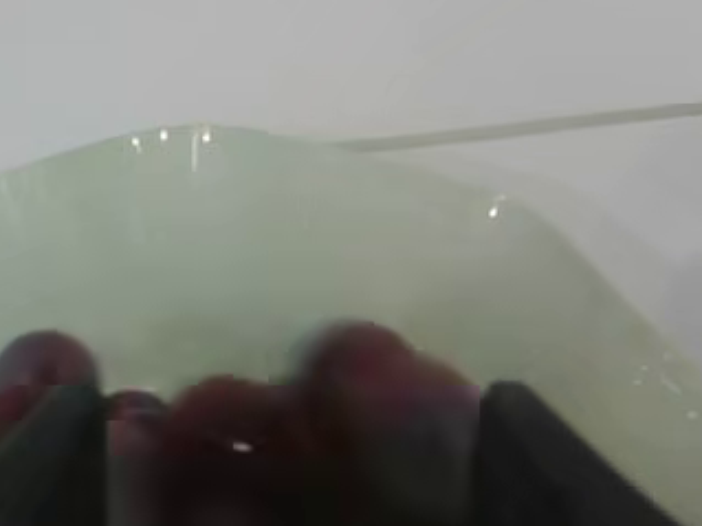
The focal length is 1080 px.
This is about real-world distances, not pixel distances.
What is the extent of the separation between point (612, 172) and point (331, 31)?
9.5cm

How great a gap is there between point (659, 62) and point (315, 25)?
0.345ft

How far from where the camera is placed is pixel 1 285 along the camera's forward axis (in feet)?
0.77

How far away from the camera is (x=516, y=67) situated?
330 mm

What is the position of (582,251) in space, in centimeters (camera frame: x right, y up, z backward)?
(6.2, 0.3, -29.8)

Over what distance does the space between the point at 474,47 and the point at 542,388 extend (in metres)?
0.14

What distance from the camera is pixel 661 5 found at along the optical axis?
1.139 ft

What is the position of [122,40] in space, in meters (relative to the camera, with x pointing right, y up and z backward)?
(-0.071, 0.069, -0.327)

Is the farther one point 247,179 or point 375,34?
point 375,34

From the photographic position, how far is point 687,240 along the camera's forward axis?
30.2cm

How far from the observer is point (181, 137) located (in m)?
0.24

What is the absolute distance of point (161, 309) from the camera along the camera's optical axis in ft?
0.81

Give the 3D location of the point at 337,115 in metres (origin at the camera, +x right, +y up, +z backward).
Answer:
(-0.004, 0.043, -0.317)

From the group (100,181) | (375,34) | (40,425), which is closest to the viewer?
(40,425)

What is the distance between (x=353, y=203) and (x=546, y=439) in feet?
0.50

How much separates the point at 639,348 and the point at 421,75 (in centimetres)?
12.8

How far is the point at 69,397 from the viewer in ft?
0.37

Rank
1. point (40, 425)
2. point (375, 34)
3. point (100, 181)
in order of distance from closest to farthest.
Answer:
point (40, 425), point (100, 181), point (375, 34)

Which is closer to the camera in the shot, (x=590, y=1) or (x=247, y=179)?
(x=247, y=179)

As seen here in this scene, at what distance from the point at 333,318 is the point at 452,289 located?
2.8 cm

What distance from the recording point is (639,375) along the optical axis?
226 mm

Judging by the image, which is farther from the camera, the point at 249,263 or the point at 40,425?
the point at 249,263

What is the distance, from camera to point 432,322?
9.76 inches
